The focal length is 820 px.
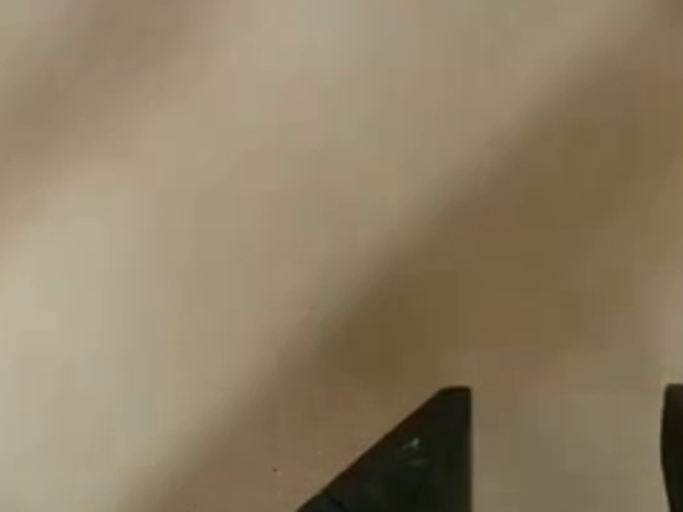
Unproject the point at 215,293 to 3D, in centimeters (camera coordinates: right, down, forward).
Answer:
(-1.8, 0.6, 12.7)

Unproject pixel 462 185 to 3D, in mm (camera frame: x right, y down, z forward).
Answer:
(17, -10, 116)

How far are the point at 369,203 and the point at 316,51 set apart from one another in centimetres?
2.2

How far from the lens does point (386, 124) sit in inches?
4.52

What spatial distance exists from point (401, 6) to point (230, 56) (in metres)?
0.024

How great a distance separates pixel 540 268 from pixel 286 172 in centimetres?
3.9

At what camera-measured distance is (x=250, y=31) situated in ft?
0.372

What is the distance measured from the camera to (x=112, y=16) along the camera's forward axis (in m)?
0.116

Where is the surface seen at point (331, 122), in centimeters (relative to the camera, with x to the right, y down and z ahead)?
(-0.1, -1.8, 11.6)

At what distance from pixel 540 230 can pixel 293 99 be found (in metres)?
0.039

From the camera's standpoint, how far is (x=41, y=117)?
0.122 meters

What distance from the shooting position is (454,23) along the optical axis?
10.9cm

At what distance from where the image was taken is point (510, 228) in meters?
0.117

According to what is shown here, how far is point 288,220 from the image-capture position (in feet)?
0.399

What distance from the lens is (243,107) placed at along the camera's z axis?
0.117 metres

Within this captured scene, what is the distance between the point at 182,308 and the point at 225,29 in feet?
0.138

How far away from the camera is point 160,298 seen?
0.129 metres
